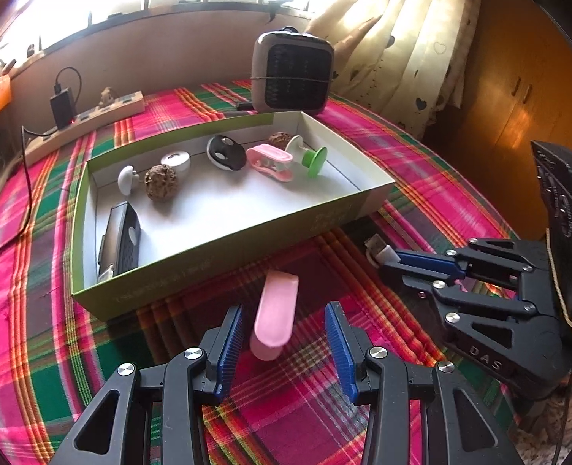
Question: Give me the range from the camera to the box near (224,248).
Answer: From where the picture was taken, the box near (224,248) is about 123 mm away.

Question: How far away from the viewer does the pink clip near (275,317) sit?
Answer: The photo places the pink clip near (275,317) at a depth of 107 mm.

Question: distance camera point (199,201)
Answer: From where the picture was taken, point (199,201) is about 181 mm away.

